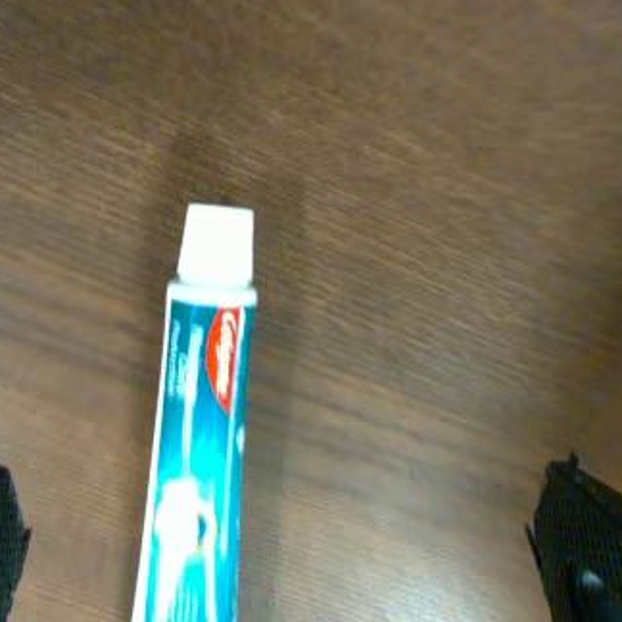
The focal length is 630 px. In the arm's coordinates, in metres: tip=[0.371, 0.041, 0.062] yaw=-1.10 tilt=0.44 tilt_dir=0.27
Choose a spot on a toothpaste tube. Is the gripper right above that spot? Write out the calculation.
Toothpaste tube: at (191, 538)
Where the gripper would land: (253, 393)
Gap right in the image ≈ -0.016 m
Gap up in the image ≈ -0.031 m
Image right, in the arm's axes = (cos(yaw), sin(yaw)) = (cos(-1.10), sin(-1.10)) = (0.454, -0.891)
Image up, in the arm's axes = (-sin(yaw), cos(yaw)) = (0.891, 0.454)
Move = gap right * image right + gap up * image up = -0.016 * (0.454, -0.891) + (-0.031) * (0.891, 0.454) = (-0.035, 0.000) m
Goal = tip + move = (0.371, 0.041) + (-0.035, 0.000) = (0.336, 0.041) m
Distance to move = sqrt((-0.035)^2 + 0.000^2) = 0.035 m
Lined up (within 0.02 m)? 0.035 >= 0.02, so no
